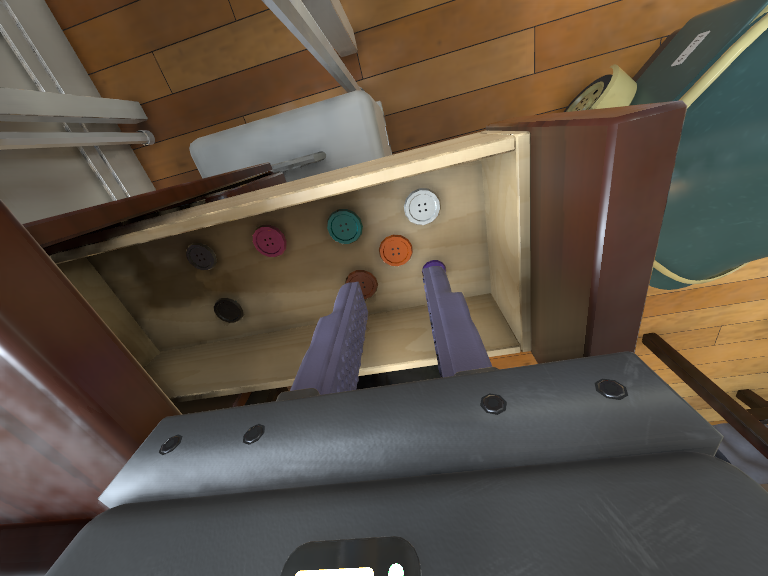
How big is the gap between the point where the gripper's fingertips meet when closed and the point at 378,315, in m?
0.085

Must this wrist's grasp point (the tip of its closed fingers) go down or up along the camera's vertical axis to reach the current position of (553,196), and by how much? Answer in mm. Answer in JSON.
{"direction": "up", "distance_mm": 36}

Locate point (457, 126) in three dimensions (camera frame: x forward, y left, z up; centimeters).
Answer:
(70.6, -17.9, 39.3)

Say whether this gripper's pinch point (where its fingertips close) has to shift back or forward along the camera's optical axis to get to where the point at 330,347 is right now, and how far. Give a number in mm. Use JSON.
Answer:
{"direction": "back", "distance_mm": 48}

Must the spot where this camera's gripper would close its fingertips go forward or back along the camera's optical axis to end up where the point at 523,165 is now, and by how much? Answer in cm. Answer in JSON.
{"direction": "back", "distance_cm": 2.9}

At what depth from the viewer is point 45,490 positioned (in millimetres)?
114

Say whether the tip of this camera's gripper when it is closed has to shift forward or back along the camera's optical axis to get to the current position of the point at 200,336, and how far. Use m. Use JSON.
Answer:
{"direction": "forward", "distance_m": 0.107}

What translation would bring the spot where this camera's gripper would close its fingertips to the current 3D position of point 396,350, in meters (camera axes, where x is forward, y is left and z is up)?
(0.039, -0.003, -0.040)

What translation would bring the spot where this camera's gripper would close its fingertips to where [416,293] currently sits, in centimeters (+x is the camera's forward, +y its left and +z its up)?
(7.5, -2.0, -0.3)

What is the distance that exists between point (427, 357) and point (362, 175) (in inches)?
4.41

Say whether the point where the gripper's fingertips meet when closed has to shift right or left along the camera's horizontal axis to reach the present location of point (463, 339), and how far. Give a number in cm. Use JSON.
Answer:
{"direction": "right", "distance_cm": 2.0}

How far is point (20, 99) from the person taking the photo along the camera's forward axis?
19.13 inches

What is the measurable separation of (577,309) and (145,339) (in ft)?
1.063

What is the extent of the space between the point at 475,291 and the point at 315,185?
14.6 centimetres

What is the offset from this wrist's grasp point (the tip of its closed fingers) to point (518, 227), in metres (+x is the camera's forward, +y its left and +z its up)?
(-0.016, -0.058, 0.030)

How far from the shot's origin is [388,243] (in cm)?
20.6

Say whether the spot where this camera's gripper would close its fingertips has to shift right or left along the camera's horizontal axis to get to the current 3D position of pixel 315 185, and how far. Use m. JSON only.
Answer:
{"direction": "left", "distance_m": 0.037}

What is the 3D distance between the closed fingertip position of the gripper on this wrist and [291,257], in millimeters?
102

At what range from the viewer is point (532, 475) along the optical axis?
0.043 m

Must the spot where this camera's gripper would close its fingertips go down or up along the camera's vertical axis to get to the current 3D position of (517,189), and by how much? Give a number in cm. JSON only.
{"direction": "up", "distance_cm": 4.5}
